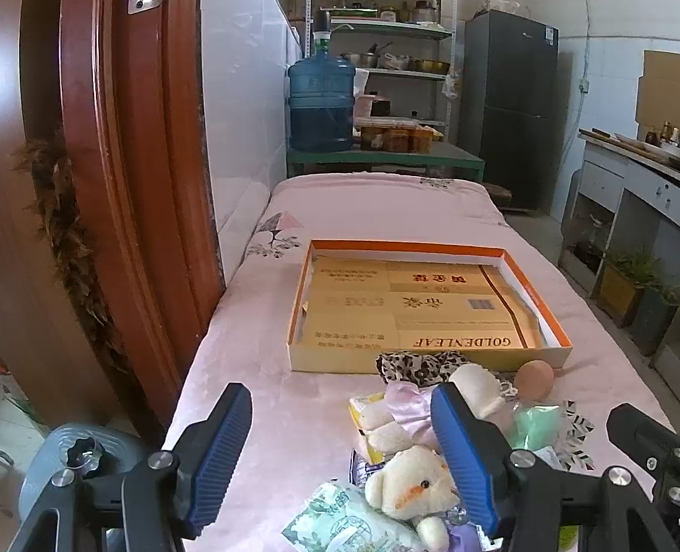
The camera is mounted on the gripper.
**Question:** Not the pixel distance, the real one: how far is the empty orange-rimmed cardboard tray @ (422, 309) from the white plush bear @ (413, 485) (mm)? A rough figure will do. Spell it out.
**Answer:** two hundred fifty-four millimetres

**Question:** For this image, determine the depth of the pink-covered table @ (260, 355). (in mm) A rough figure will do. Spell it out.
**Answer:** three hundred fifty-two millimetres

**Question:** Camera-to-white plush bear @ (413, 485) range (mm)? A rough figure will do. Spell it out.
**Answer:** one hundred seventy-nine millimetres

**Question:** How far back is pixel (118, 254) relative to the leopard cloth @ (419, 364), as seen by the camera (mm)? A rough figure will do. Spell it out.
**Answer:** seventy-nine millimetres

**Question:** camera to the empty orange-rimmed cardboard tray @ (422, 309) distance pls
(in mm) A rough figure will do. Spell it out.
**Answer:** four hundred thirteen millimetres

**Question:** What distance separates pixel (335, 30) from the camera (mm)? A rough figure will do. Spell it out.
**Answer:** two thousand eighty-one millimetres

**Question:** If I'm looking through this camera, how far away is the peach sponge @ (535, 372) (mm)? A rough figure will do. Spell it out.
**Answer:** two hundred eighty-eight millimetres

